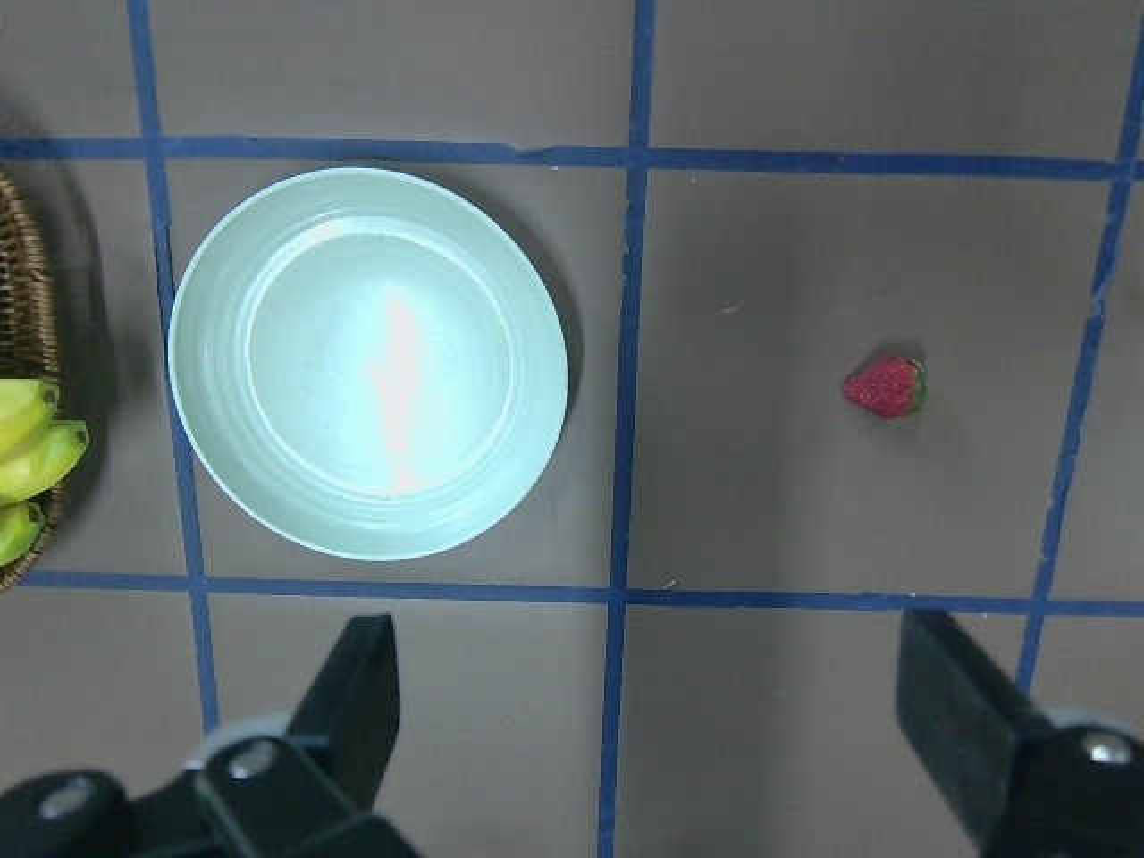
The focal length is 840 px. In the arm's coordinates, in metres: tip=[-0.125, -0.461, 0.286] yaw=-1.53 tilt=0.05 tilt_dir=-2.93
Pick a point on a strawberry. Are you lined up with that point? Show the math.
Strawberry: pixel (887, 388)
Spot straight below the gripper: (615, 364)
Error right in the image ~ 0.133 m
Error up in the image ~ -0.010 m
Image right, in the arm's axes = (cos(yaw), sin(yaw)) = (cos(-1.53), sin(-1.53)) = (0.041, -0.999)
Image up, in the arm's axes = (-sin(yaw), cos(yaw)) = (0.999, 0.041)
Move = error right * image right + error up * image up = 0.133 * (0.041, -0.999) + (-0.010) * (0.999, 0.041) = (-0.005, -0.133) m
New position = tip + move = (-0.125, -0.461) + (-0.005, -0.133) = (-0.130, -0.594) m
Distance to move = sqrt((-0.005)**2 + (-0.133)**2) = 0.133 m
Lined up (within 0.02 m)? 0.133 >= 0.02, so no
